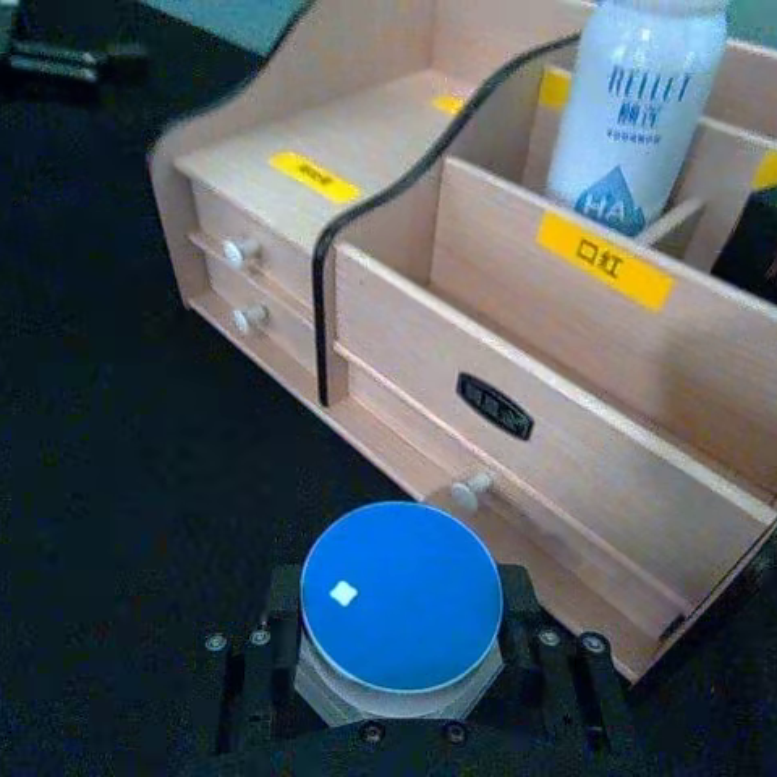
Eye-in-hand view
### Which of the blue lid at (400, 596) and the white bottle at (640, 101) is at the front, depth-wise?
the blue lid

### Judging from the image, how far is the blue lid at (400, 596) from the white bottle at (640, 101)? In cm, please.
16.4 cm

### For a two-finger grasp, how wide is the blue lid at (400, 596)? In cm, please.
4.7 cm

